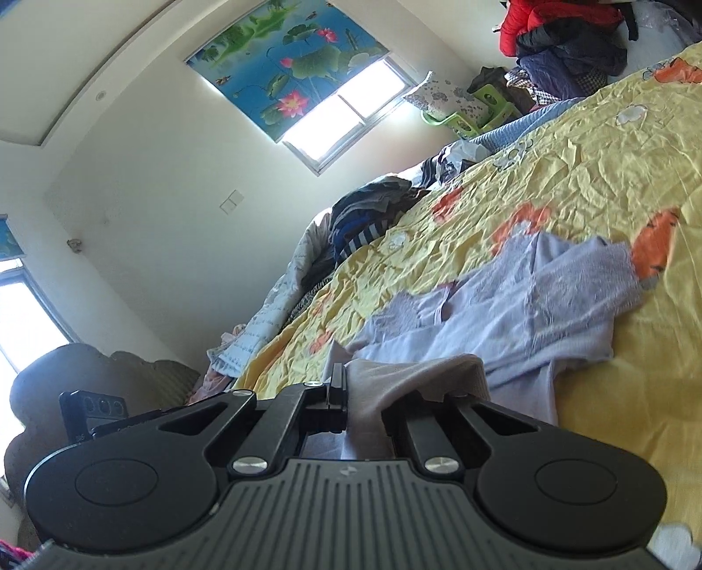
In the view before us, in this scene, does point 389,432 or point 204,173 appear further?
point 204,173

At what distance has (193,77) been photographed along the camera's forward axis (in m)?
1.919

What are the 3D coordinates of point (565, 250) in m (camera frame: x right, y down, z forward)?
(0.208, -0.042, 0.257)

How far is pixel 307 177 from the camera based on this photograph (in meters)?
2.211

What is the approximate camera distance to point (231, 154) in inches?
82.67

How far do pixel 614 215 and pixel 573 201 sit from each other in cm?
8.0

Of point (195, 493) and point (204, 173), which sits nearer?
point (195, 493)

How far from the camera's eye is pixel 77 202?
1950 millimetres

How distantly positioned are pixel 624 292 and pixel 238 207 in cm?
231.5

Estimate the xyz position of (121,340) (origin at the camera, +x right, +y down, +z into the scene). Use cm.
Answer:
(-155.7, 31.9, 188.3)

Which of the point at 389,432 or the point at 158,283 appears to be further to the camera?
the point at 158,283

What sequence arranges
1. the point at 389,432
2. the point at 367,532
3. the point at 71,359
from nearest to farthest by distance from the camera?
the point at 367,532, the point at 389,432, the point at 71,359

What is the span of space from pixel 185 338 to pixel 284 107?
74.20 inches

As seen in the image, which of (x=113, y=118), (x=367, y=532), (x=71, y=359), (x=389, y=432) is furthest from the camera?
(x=113, y=118)

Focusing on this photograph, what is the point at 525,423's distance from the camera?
2.57 inches

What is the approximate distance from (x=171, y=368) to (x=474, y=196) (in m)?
2.195

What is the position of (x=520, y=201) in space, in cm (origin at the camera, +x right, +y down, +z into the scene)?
(24.2, -12.9, 39.7)

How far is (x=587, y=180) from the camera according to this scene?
299 millimetres

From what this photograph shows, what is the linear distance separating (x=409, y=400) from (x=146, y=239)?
2.565 m

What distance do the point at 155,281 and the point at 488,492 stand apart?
2.601 metres

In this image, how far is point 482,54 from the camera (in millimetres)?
1886

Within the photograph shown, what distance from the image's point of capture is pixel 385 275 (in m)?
0.634

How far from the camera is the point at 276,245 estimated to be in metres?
2.275
